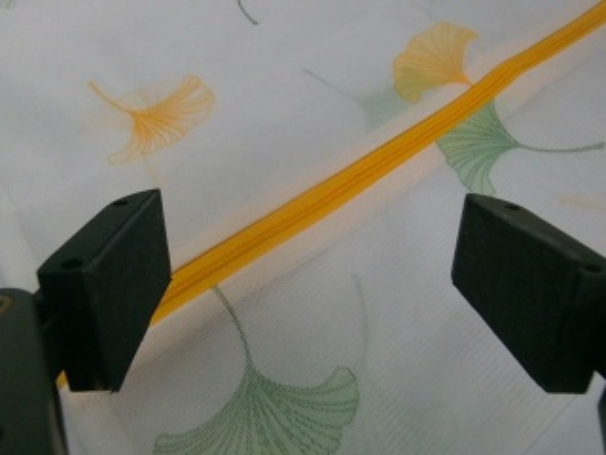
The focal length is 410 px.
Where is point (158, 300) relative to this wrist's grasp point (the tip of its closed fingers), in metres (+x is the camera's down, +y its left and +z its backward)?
(0.022, 0.034, 0.012)

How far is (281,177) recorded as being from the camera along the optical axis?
15.3cm

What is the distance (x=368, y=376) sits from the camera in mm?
119

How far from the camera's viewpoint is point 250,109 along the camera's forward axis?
0.170 meters

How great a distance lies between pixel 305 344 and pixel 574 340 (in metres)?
0.069

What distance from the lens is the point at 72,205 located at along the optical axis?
0.473 feet

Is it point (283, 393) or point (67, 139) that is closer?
point (283, 393)

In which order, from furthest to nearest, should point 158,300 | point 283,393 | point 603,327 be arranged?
point 283,393
point 158,300
point 603,327

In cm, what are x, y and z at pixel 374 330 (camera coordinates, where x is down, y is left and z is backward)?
(3.1, -2.1, -12.6)

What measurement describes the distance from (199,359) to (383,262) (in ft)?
0.216

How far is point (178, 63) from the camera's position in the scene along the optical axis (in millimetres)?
183

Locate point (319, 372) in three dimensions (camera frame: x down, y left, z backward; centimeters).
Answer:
(4.2, -0.5, -11.9)

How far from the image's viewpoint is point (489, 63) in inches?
7.29

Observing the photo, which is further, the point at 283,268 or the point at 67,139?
the point at 67,139

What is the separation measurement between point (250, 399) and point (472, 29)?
0.188m

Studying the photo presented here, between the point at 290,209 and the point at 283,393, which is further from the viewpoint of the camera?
the point at 290,209

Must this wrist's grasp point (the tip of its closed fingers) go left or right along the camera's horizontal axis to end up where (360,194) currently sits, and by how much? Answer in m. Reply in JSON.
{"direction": "right", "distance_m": 0.021}

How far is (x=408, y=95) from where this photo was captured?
0.175 m

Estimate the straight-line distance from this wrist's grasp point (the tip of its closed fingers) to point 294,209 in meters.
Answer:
0.039

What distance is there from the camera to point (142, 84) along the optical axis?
176 millimetres

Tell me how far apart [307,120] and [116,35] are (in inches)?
4.19

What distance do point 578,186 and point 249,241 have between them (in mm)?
123

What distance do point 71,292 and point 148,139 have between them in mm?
107

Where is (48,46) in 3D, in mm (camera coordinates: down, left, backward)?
(-86, 120, -188)

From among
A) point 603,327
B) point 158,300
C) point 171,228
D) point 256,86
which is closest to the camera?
point 603,327

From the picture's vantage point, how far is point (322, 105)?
6.76 inches

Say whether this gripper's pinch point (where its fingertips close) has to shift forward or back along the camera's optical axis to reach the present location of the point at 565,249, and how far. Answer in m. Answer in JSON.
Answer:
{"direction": "back", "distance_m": 0.032}
